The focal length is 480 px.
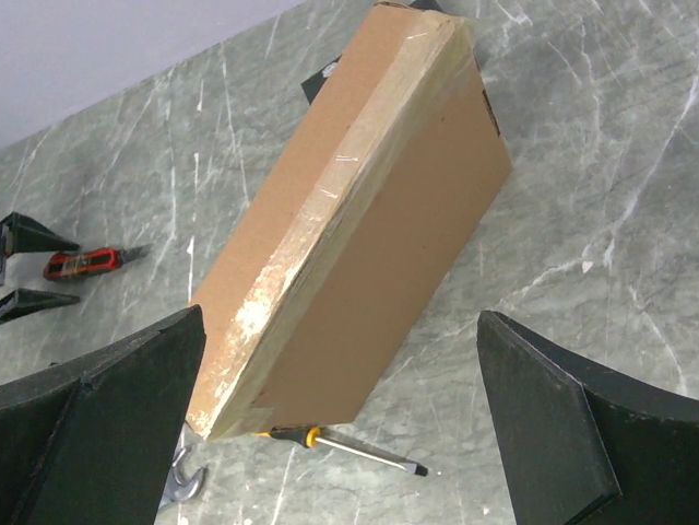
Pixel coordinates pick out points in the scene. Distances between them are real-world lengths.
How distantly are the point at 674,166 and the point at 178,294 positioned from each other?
49.2cm

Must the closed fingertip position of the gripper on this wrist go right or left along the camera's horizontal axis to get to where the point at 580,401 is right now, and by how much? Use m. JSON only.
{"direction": "right", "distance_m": 0.042}

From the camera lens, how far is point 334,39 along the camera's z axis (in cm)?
53.5

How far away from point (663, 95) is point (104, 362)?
1.383 feet

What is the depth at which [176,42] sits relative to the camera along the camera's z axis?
2.077 ft

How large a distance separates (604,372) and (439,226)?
0.256m

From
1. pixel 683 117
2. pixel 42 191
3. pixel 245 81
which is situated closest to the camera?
pixel 683 117

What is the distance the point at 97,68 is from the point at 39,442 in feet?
2.438

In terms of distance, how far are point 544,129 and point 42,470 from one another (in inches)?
16.23

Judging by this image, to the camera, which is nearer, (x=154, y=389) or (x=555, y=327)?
(x=154, y=389)

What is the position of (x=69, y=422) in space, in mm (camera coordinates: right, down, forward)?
(-48, 28, 82)

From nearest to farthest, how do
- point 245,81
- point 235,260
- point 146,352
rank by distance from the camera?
point 146,352
point 235,260
point 245,81

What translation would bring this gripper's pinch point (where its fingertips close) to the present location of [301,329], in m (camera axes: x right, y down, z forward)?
(-0.024, 0.020, 0.122)

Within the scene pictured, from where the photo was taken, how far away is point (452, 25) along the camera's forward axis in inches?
9.55

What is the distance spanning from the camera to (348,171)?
0.814 feet

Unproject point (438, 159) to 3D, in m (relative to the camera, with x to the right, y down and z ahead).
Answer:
(0.056, -0.064, 0.294)

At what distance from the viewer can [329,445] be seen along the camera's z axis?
0.413 meters

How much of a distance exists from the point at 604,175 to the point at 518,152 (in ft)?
0.234

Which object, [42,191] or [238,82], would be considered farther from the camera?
[42,191]

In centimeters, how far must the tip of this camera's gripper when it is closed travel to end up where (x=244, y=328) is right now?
11.8

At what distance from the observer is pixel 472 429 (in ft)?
1.188

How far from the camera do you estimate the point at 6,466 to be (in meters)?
0.068

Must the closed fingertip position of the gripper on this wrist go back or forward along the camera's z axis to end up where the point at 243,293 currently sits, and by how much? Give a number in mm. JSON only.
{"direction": "forward", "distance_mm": 112}

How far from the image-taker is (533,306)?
0.364 metres

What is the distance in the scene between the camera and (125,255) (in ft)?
1.990

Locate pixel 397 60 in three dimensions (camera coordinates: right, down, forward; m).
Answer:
(0.026, -0.108, 0.253)

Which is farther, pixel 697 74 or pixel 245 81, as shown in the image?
pixel 245 81
